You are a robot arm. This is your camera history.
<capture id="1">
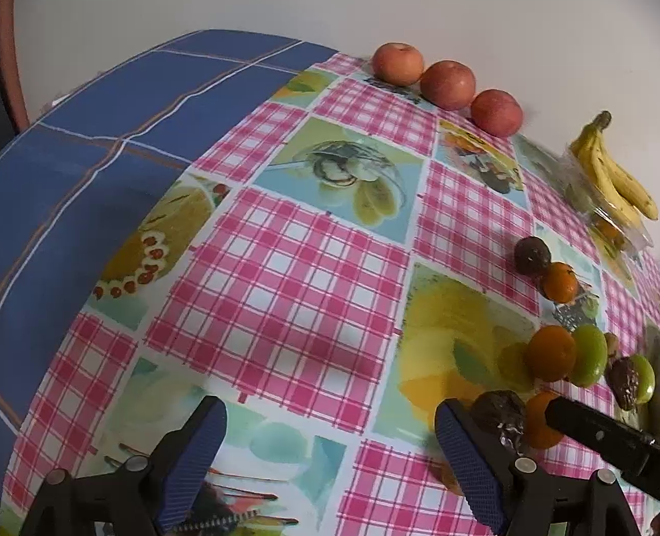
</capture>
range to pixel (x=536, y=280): 0.229 metres.
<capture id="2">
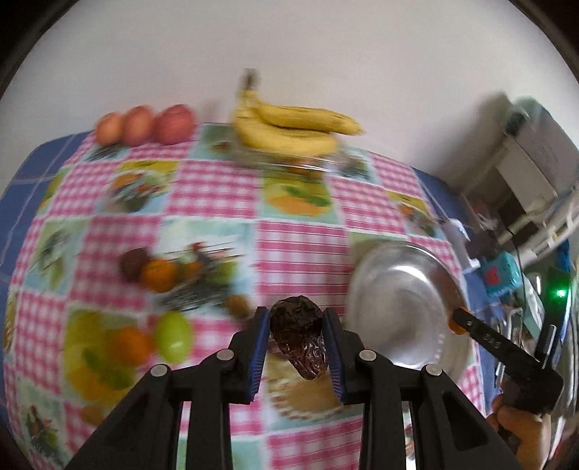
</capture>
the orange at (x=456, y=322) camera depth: 0.189 metres.
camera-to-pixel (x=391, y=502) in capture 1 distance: 0.117 metres.
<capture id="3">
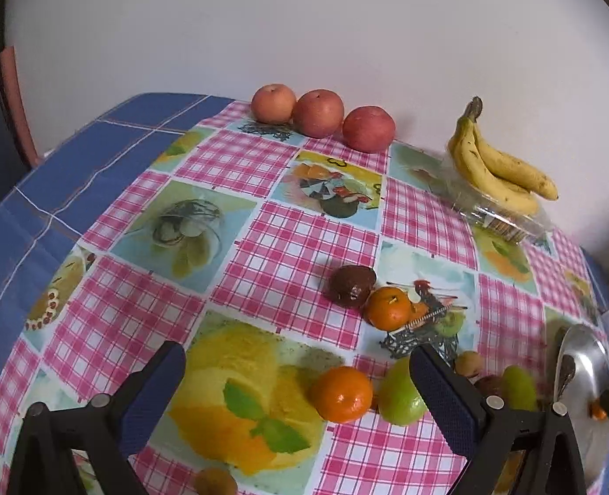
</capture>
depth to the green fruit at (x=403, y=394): 0.145 metres.
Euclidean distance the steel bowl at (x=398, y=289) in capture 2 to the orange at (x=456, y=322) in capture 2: 0.105 metres.
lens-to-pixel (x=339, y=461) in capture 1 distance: 0.125 metres.
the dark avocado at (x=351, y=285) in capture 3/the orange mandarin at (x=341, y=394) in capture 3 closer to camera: The orange mandarin.
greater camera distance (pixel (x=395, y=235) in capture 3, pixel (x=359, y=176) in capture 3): Pixel (x=359, y=176) in capture 3.
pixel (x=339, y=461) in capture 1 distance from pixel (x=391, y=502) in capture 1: 0.035 metres.
